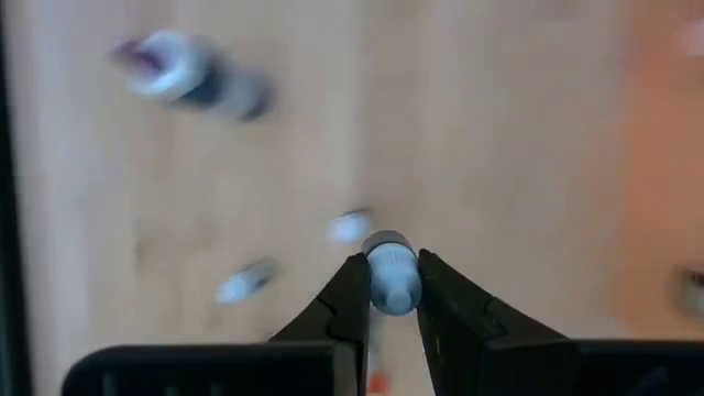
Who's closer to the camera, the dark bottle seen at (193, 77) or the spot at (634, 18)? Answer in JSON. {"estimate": "dark bottle seen at (193, 77)"}
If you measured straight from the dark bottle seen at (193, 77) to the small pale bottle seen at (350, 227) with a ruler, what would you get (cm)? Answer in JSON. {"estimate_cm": 12.3}
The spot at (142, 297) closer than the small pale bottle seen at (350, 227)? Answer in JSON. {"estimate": false}
